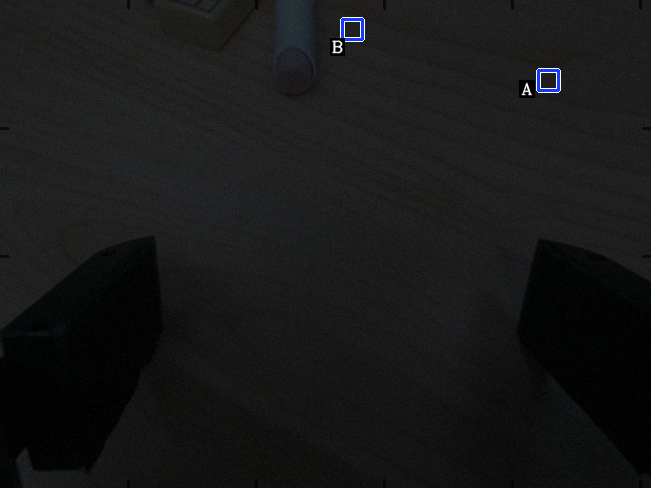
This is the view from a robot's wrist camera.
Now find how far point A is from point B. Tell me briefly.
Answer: They're about 64 mm apart.
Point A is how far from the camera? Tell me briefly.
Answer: Approximately 143 mm.
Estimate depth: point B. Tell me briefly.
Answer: Maybe 150 mm.
